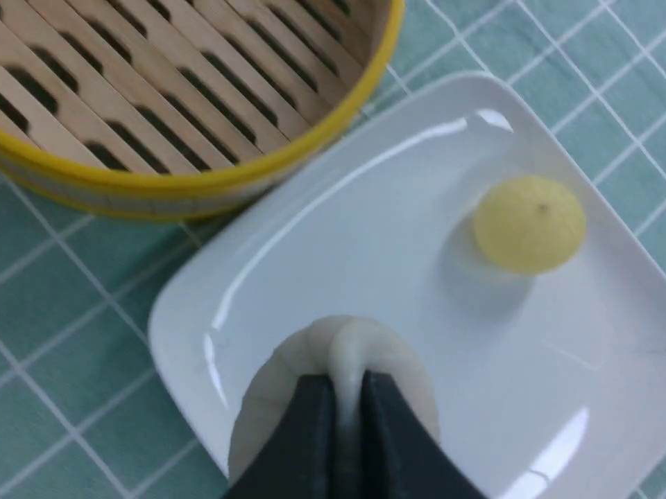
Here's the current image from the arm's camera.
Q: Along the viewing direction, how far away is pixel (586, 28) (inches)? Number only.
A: 15.2
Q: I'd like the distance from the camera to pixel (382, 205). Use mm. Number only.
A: 322
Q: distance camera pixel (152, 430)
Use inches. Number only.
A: 11.0
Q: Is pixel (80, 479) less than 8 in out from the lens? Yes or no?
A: no
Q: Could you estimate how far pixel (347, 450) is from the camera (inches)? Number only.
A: 4.0
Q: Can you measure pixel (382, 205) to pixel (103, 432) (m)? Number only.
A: 0.170
